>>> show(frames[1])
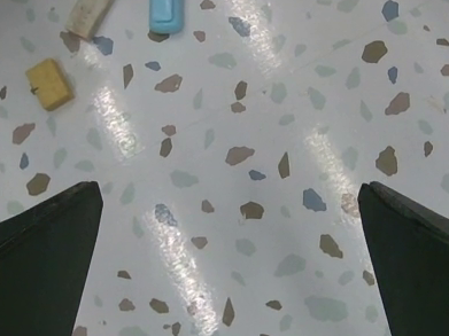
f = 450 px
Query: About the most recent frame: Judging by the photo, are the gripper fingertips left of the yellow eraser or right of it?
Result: right
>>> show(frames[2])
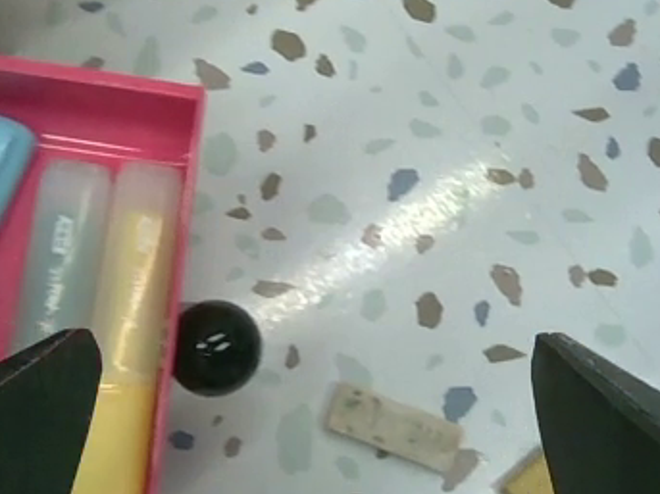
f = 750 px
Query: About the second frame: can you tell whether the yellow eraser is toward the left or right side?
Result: right
